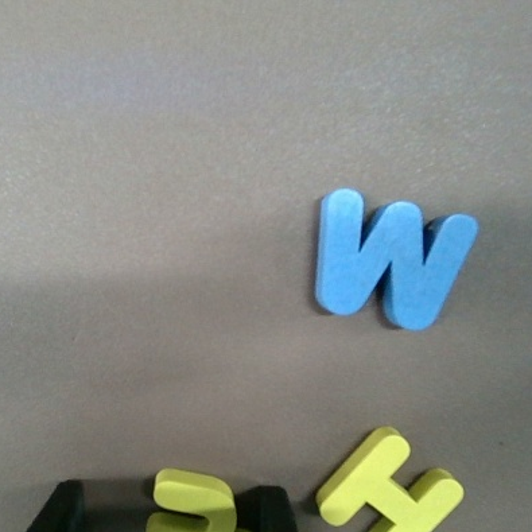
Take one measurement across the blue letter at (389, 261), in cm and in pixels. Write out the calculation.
Actual span ≈ 3.6 cm
Opposite edges: (318, 246), (456, 276)
Apparent span = √((456 − 318)² + (276 − 246)²) = 141 px
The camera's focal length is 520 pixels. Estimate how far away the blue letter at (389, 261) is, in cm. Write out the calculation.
Distance = focal length × actual span / apparent span = 520 × 3.6 / 141 = 13.3 cm
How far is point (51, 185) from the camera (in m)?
0.137
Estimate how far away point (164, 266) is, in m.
0.140
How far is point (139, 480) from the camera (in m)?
0.152
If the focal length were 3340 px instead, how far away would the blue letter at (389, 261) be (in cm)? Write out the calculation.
Distance = focal length × actual span / apparent span = 3340 × 3.6 / 141 = 85.3 cm
